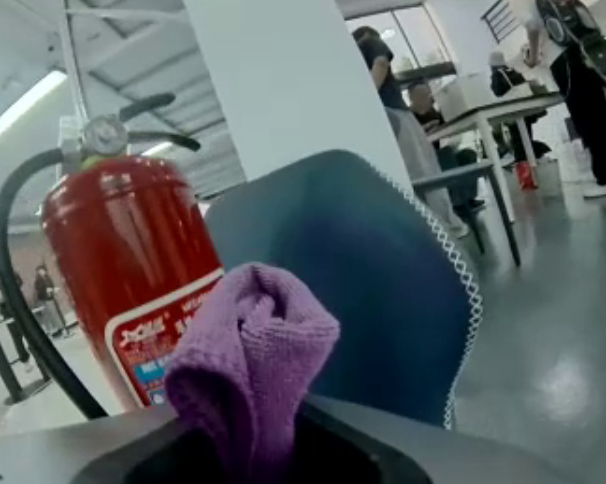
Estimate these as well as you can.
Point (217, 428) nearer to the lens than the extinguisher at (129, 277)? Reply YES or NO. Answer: YES
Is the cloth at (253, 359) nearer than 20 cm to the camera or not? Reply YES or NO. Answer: YES
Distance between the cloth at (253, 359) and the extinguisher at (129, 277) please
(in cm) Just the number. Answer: 12.1
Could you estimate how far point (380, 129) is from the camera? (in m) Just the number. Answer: 0.436
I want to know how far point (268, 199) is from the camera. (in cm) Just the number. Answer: 39.3
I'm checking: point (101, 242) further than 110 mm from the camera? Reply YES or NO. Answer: YES
